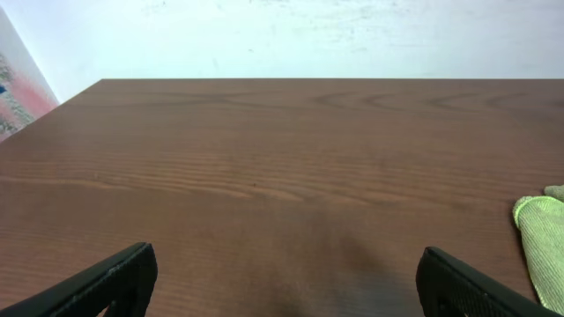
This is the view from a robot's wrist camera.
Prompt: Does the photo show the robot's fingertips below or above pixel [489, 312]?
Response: Above.

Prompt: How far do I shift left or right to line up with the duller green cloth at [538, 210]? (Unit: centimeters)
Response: Right by 24.5 centimeters.

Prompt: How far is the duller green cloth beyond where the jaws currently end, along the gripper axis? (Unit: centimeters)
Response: 15.4 centimeters.

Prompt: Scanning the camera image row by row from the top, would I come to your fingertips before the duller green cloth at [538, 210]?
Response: No.

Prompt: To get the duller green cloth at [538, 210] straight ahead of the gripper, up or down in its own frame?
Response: Down.

